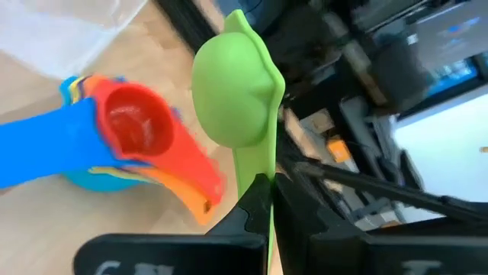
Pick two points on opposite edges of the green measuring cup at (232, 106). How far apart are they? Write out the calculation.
Physical size: about 4.5 cm
Edges: (200, 123), (284, 80)
Size in pixels = sqrt((284 - 200)^2 + (123 - 80)^2) = 94 px
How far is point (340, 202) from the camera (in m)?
0.53
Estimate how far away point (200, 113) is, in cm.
11.9
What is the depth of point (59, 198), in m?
0.18
